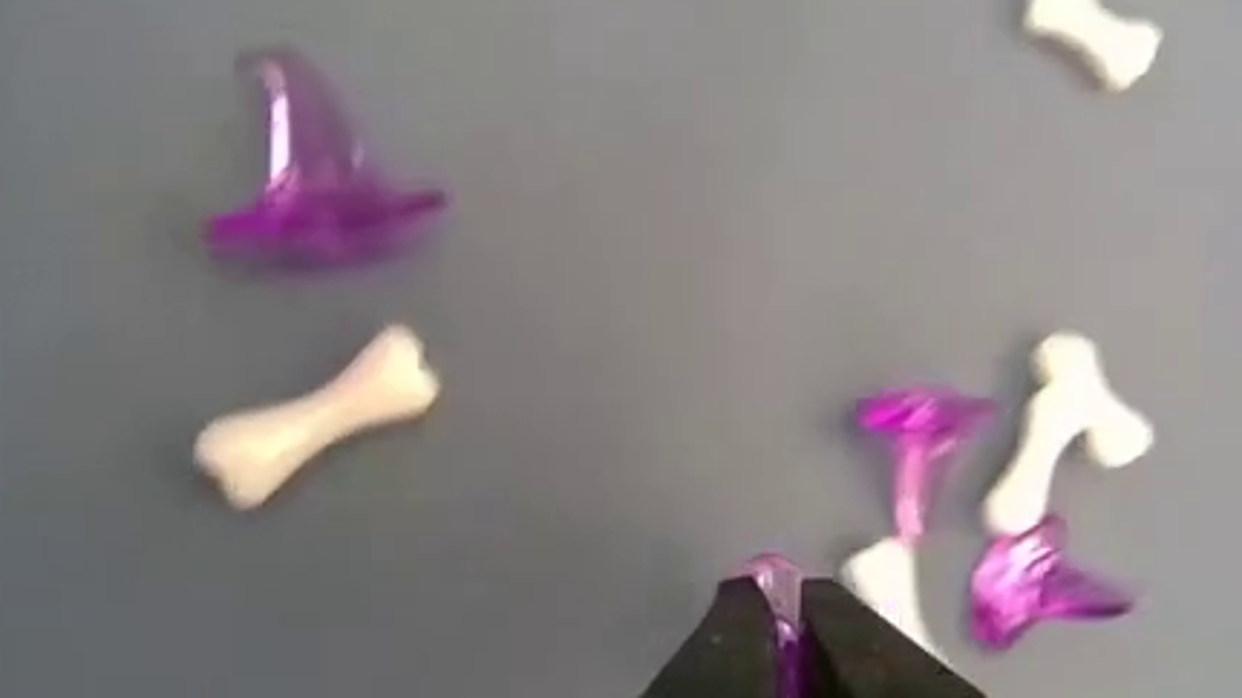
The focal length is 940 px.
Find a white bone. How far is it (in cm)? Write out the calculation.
Position in the image: (255, 445)
Edges: (211, 476), (424, 362)
Apparent span = √((424 − 211)² + (476 − 362)²) = 242 px
Physical span ≈ 2.4 cm
Distance from the camera = focal length × physical span ÷ apparent span = 940 × 2.4 ÷ 242 = 9.3 cm
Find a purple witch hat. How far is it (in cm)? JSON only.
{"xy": [332, 214], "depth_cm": 9.6}
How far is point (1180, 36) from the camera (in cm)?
16.2
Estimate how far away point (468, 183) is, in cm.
10.8
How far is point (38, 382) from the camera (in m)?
0.09
